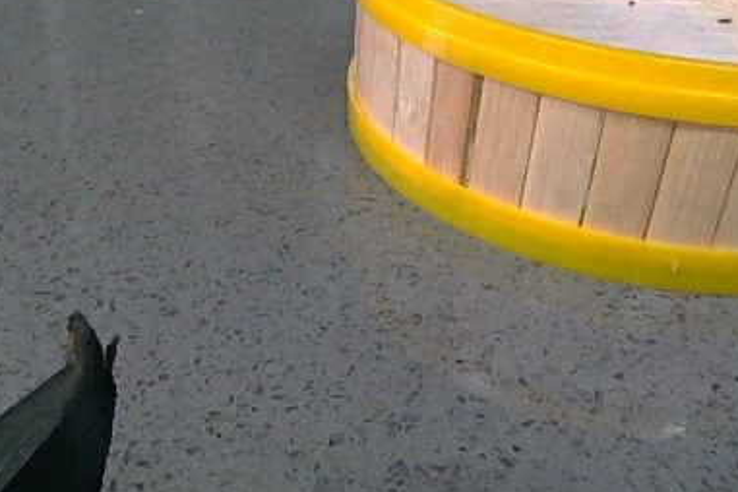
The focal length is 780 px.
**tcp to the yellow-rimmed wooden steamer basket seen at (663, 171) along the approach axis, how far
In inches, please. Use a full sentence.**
For the fingertips to be even with the yellow-rimmed wooden steamer basket seen at (663, 171), the arm must advance 4.1 inches.

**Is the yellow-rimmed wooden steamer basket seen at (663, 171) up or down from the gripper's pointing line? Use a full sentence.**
For pointing at the yellow-rimmed wooden steamer basket seen at (663, 171), the required vertical shift in the gripper frame is down.

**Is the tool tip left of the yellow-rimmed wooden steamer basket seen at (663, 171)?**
yep

